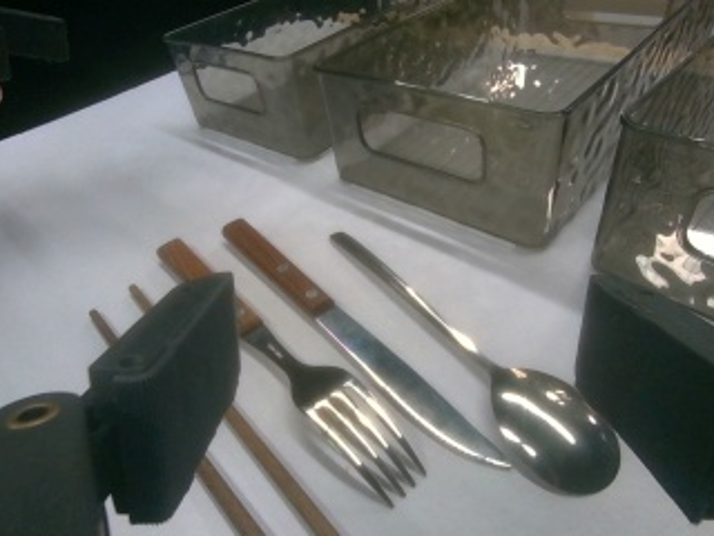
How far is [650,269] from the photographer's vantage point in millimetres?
205

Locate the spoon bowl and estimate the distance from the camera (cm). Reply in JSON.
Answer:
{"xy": [550, 429], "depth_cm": 17.5}

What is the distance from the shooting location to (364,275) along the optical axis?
257 mm

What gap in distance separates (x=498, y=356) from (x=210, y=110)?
0.31 metres

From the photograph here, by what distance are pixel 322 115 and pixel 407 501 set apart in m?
0.26

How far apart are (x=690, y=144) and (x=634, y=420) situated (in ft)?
0.42

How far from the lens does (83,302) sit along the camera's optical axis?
273mm

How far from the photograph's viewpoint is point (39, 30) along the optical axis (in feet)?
0.95

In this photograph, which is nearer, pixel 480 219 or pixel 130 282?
pixel 480 219

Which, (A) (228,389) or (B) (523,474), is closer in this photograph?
(A) (228,389)

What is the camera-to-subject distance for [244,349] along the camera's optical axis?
0.23 m

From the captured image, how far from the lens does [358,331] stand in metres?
0.22

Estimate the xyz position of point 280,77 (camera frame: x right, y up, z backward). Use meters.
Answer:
(-0.050, 0.123, -0.313)

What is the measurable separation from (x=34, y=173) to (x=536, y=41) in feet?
1.50

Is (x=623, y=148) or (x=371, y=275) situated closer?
(x=623, y=148)

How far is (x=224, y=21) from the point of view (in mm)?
425

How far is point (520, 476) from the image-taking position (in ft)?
0.55

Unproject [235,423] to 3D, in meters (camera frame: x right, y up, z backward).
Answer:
(-0.050, -0.064, -0.199)
